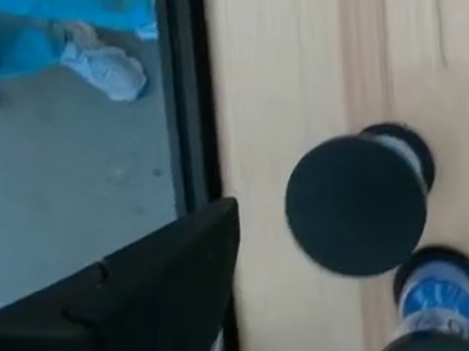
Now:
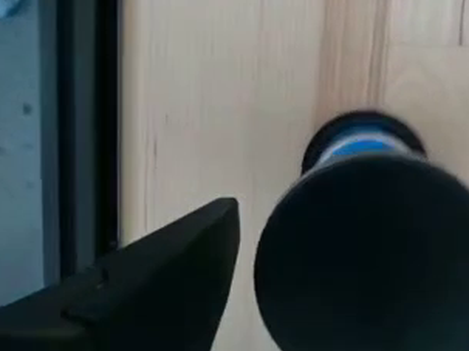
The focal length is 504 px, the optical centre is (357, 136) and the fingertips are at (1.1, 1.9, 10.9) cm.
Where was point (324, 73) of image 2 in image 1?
[350, 100]
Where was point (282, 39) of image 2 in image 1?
[317, 81]
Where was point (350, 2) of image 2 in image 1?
[361, 48]
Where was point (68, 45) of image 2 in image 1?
[183, 104]
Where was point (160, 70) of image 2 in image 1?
[241, 116]
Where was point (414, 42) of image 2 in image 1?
[411, 69]
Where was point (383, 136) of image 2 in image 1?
[387, 138]
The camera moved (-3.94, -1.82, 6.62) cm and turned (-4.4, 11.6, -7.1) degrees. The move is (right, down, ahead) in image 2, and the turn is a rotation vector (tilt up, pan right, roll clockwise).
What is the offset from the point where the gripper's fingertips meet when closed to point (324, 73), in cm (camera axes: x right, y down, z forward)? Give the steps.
In image 1: (350, 100)
Lens distortion: small
Without the rotation = (350, 100) rotated by (4.4, -11.6, 7.1) degrees = (253, 52)
Parallax in x = 253 - 324 = -71 px
Pixels from centre = 253 - 357 = -104 px
Depth = (focal length * move right - pixels from centre * move ahead) / parallax = (504 * (-3.94) - (-104) * 6.62) / (-71) = (-1985.76 - (-688.48)) / (-71) = -1297.28 / (-71) = 18.3 cm
Right of the camera = (x - centre x) * depth / focal length = (324 - 357) * 18.3 / 504 = -1.2 cm
Down from the camera = (y - centre y) * depth / focal length = (73 - 136) * 18.3 / 504 = -2.3 cm
From the fingertips = (right, down, depth) - fingertips = (-1.2, -2.3, 18.3) - (1.1, 1.9, 10.9) = (-2.3, -4.2, 7.4) cm
Is that point where the fingertips would close? no
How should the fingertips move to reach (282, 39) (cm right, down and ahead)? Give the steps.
In image 1: (317, 81)
Lens distortion: small
Without the rotation = (317, 81) rotated by (4.4, -11.6, 7.1) degrees = (220, 27)
Parallax in x = 220 - 282 = -62 px
Pixels from centre = 220 - 357 = -137 px
Depth = (focal length * move right - pixels from centre * move ahead) / parallax = (504 * (-3.94) - (-137) * 6.62) / (-62) = (-1985.76 - (-906.94)) / (-62) = -1078.82 / (-62) = 17.4 cm
Right of the camera = (x - centre x) * depth / focal length = (282 - 357) * 17.4 / 504 = -2.6 cm
Down from the camera = (y - centre y) * depth / focal length = (39 - 136) * 17.4 / 504 = -3.3 cm
From the fingertips = (right, down, depth) - fingertips = (-2.6, -3.3, 17.4) - (1.1, 1.9, 10.9) = (-3.7, -5.2, 6.5) cm
Is that point where the fingertips would close? no
